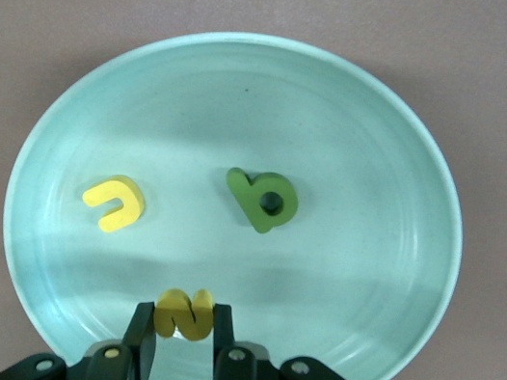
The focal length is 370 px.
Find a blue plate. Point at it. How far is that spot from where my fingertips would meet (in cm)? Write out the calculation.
Where the fingertips would meet: pixel (186, 327), depth ≈ 16.4 cm
Blue plate: pixel (346, 285), depth ≈ 18.6 cm
Forward = object depth - fingertip depth = 18.6 - 16.4 = 2.2 cm
Right of the fingertips ≈ 7.9 cm
Down from the fingertips ≈ -1.3 cm
Distance = sqrt(forward^2 + right^2 + down^2) = sqrt(2.2^2 + 7.9^2 + (-1.3)^2) = 8.3 cm
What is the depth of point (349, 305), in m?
0.19
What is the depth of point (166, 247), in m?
0.19
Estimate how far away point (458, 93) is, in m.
0.15
